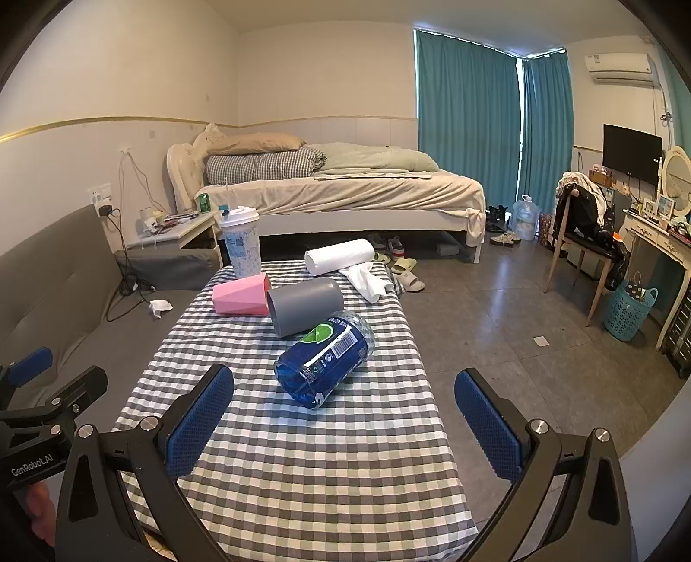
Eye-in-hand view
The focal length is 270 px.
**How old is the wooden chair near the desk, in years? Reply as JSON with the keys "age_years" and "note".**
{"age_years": null, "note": "The chair's age can't be told from the photo."}

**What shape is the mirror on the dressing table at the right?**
The mirror is oval.

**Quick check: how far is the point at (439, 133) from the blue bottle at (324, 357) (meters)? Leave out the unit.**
3.34

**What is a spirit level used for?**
A spirit level is used to check whether a surface is perfectly horizontal or vertical.

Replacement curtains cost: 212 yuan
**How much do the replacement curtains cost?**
The replacement curtains cost 212 yuan.

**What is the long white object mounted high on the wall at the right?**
It is an air conditioner.

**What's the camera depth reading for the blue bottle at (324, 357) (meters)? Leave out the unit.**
0.26

